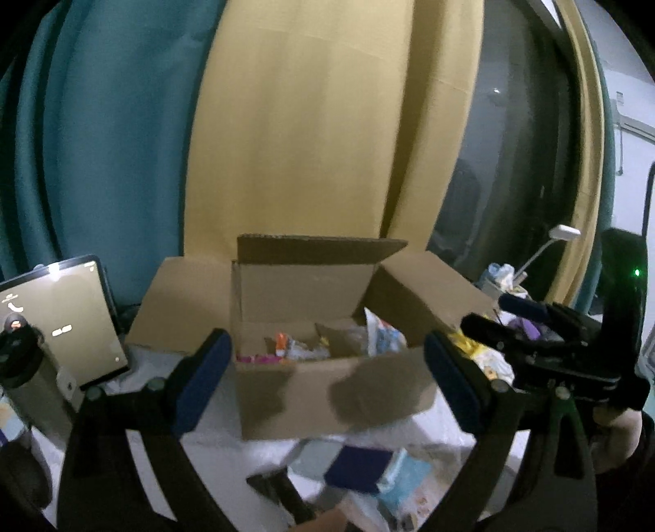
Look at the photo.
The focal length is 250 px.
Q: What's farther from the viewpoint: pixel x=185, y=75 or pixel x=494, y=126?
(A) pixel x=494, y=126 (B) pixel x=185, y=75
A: A
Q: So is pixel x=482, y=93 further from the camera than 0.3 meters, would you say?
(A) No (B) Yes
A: B
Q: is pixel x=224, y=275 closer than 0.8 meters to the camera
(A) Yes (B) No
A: A
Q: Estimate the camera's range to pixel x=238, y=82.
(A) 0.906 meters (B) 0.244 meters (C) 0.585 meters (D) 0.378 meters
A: B
